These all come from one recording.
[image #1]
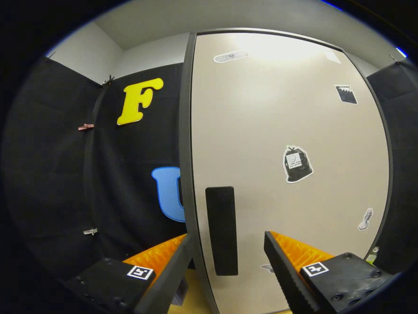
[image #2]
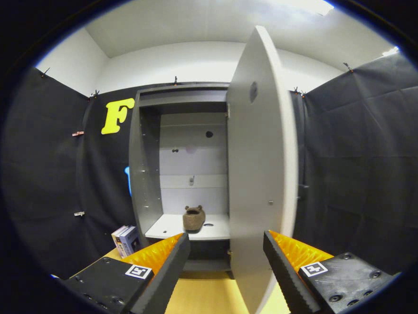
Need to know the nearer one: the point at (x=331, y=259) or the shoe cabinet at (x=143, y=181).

the point at (x=331, y=259)

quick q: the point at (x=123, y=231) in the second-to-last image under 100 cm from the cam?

yes

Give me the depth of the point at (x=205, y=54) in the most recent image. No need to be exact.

118 cm

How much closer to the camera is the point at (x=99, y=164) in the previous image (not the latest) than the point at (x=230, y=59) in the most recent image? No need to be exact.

43 cm

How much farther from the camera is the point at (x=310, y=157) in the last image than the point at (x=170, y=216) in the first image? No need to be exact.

30 cm

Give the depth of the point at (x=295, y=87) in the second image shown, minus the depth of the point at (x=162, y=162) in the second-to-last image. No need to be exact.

35 cm

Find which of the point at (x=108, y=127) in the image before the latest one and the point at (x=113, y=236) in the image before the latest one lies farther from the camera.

the point at (x=108, y=127) in the image before the latest one

